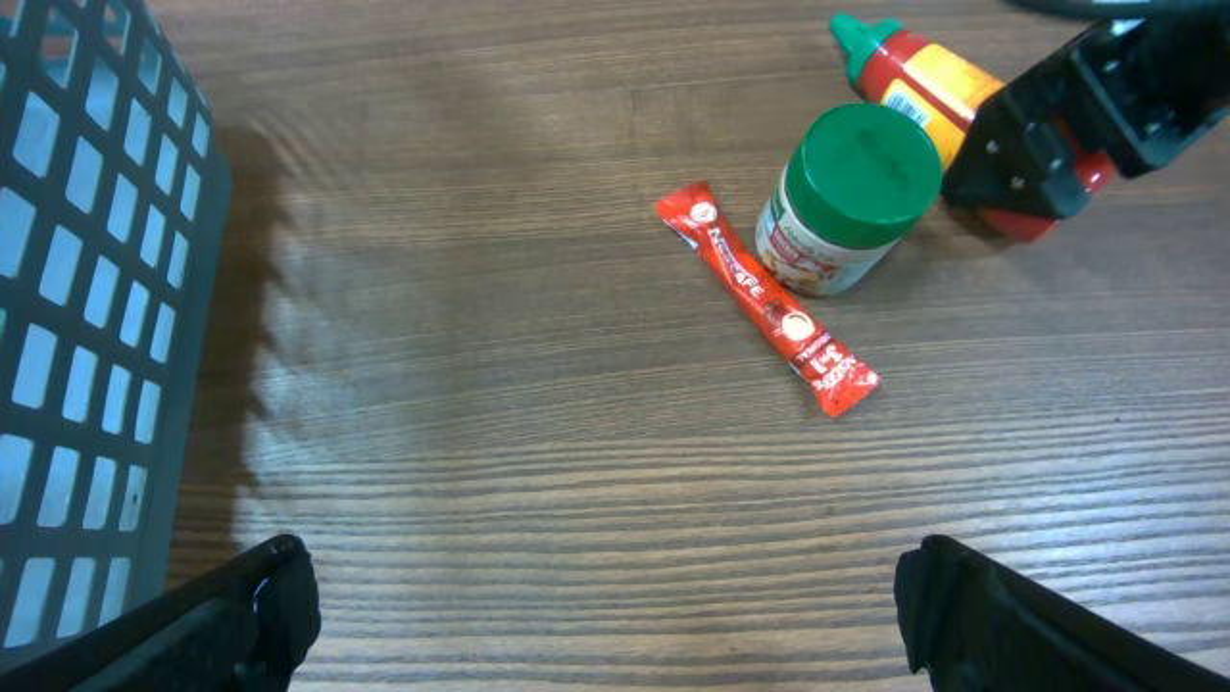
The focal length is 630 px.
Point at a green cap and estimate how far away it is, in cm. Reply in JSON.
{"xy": [865, 173], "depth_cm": 28.2}
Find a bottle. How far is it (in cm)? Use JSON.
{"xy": [908, 74], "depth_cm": 35.8}
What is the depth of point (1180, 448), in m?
0.33
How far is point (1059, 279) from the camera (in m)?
0.36
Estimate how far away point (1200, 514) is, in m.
0.32
